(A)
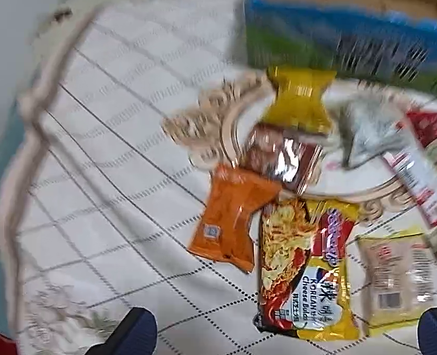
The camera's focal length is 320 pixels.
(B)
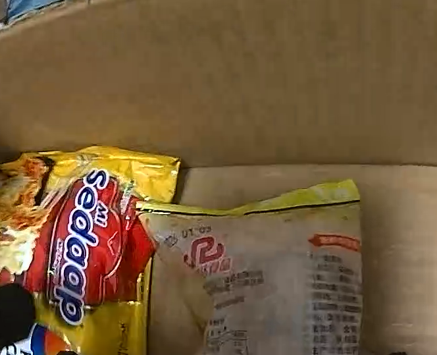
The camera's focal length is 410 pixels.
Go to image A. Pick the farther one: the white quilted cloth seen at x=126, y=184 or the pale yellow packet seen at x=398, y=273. white quilted cloth
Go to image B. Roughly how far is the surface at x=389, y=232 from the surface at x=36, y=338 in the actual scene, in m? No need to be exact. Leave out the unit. 0.15
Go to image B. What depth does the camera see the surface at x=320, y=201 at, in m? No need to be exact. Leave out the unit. 0.16
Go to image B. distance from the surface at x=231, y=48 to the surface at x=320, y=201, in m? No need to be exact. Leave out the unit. 0.08
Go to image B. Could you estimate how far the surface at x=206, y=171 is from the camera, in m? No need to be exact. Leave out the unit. 0.19
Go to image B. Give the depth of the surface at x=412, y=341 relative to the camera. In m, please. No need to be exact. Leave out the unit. 0.14
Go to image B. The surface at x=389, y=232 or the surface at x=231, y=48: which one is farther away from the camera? surface at x=389, y=232
